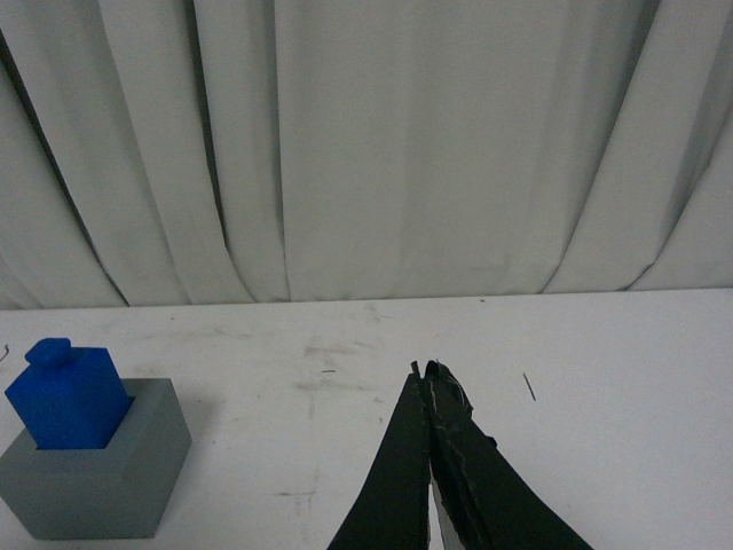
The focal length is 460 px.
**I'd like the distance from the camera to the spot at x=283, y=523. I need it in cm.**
The spot at x=283, y=523 sits 34.8 cm from the camera.

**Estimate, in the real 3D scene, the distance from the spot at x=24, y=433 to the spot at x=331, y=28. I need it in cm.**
The actual distance between the spot at x=24, y=433 and the spot at x=331, y=28 is close to 39.8 cm.

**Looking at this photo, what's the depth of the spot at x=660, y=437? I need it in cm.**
The spot at x=660, y=437 sits 41.4 cm from the camera.

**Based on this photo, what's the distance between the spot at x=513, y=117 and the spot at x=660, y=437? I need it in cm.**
From the spot at x=513, y=117 to the spot at x=660, y=437 it is 33.2 cm.

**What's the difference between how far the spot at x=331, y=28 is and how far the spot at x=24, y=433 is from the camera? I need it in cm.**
In this image, the spot at x=331, y=28 is behind the spot at x=24, y=433 by roughly 7.6 cm.

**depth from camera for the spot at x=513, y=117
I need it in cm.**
The estimated depth of the spot at x=513, y=117 from the camera is 45.2 cm.

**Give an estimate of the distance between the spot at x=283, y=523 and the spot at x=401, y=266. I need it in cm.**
The vector from the spot at x=283, y=523 to the spot at x=401, y=266 has a length of 31.5 cm.

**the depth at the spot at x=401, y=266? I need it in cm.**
The spot at x=401, y=266 appears at a camera distance of 56.4 cm.

